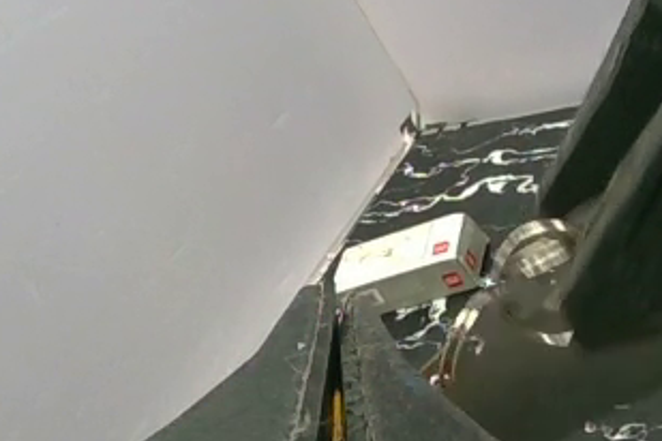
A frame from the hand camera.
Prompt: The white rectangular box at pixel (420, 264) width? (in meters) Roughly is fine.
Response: 0.06 meters

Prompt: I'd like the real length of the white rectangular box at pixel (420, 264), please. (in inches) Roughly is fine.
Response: 5 inches

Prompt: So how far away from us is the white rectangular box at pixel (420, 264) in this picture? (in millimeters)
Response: 612 millimeters

